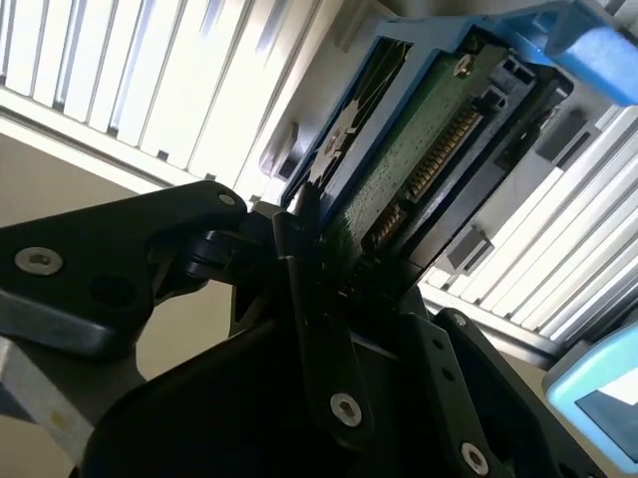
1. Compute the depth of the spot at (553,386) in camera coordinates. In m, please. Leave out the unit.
0.394
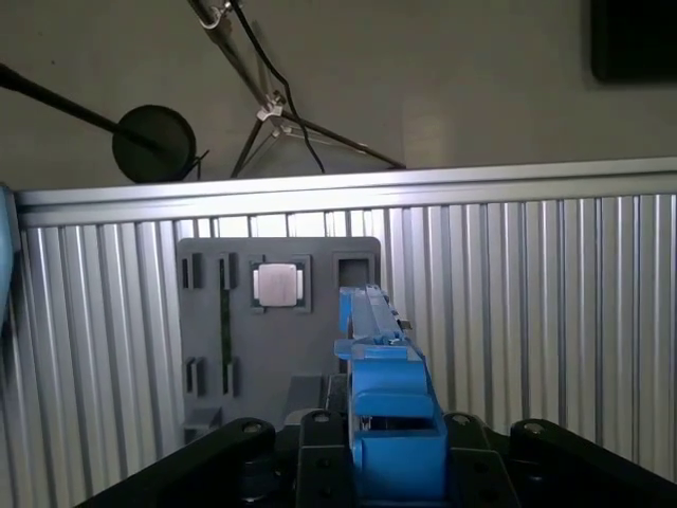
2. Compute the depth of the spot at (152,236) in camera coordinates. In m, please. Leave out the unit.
0.431
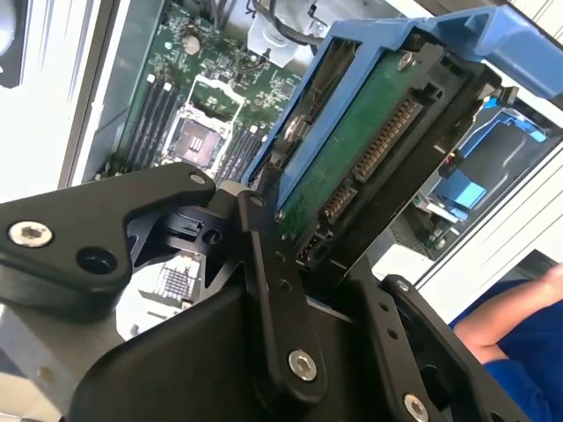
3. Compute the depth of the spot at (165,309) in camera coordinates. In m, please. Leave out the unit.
0.661
